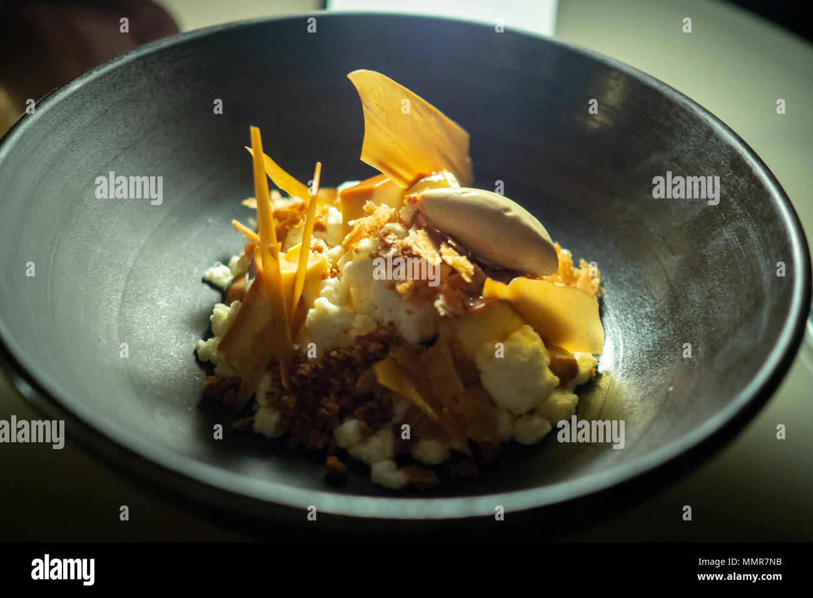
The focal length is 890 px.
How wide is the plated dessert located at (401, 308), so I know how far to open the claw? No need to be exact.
roughly 4 in

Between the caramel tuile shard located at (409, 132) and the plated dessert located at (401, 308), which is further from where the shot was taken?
the caramel tuile shard

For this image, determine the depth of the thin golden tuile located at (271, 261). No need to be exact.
roughly 9 in

